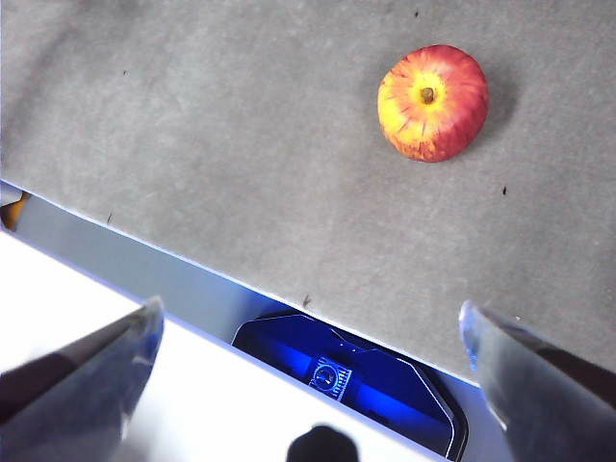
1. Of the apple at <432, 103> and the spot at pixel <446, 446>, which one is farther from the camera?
spot at pixel <446, 446>
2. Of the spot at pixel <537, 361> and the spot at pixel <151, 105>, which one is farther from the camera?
spot at pixel <151, 105>
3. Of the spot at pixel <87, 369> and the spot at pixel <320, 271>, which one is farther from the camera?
spot at pixel <320, 271>
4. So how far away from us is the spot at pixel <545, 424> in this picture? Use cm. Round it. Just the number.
10
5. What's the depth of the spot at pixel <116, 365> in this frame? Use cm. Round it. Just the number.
10
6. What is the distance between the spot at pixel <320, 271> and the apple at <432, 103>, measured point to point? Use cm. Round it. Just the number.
14
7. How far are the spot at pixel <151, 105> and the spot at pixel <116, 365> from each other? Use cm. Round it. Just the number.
38
